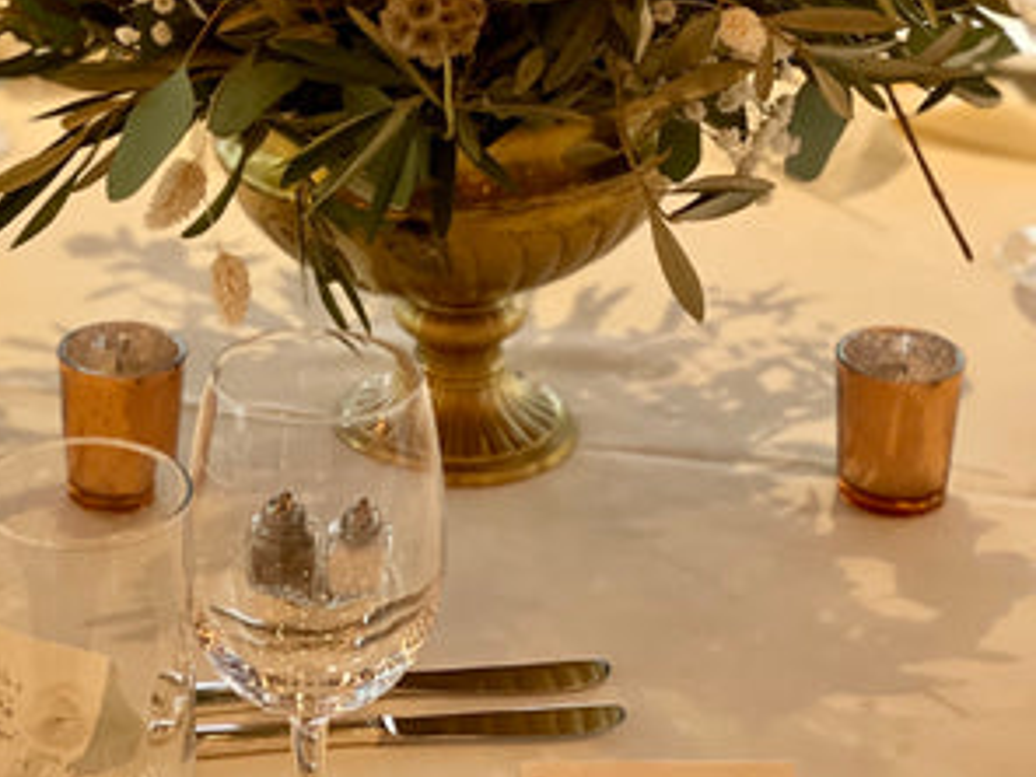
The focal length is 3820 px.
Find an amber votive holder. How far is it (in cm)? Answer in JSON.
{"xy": [897, 418], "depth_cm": 138.7}
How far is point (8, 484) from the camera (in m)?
1.110
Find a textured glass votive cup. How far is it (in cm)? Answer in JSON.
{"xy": [120, 407], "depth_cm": 137.9}
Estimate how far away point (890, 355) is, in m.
1.408
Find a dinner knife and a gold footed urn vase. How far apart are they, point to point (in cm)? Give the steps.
Dinner knife: pixel (414, 726), depth ≈ 126.0 cm
Gold footed urn vase: pixel (481, 288), depth ≈ 139.0 cm
Gap in the image plane ≈ 13.5 cm
Depth gap = 139.0 - 126.0 = 13.0 cm
Total distance = sqrt(gap in the image plane^2 + depth gap^2) = sqrt(13.5^2 + 13.0^2) = 18.7 cm
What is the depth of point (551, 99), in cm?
131.2
